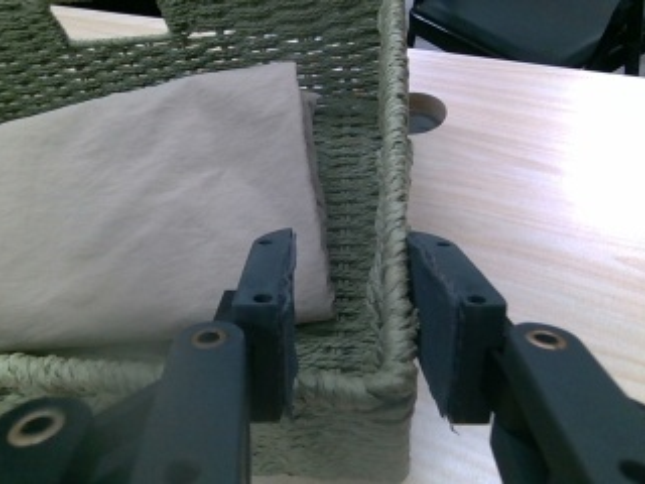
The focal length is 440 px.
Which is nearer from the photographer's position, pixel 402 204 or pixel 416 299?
pixel 416 299

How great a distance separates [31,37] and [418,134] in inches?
11.19

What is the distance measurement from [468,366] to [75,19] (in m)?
0.60

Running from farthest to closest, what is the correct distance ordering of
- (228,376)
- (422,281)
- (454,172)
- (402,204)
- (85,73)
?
(85,73) > (454,172) > (402,204) > (422,281) > (228,376)

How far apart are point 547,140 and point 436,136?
0.229 feet

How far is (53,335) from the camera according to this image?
216 mm

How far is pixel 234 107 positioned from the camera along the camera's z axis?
248mm

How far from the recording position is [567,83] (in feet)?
1.05

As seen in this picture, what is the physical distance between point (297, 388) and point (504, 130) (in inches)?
10.43

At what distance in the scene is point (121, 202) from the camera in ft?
0.75

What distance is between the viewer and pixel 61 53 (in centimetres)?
31.4

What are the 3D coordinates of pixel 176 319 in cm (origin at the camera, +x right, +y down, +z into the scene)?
(-7.2, 3.8, 21.2)

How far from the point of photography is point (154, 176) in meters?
0.23

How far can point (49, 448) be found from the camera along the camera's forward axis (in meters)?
0.05

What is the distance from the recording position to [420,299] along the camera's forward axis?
0.09m

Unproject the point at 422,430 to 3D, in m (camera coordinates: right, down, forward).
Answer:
(0.043, 0.081, 0.188)

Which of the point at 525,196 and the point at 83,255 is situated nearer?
the point at 83,255

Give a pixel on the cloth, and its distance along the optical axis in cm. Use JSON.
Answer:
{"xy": [87, 202], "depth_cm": 23.0}
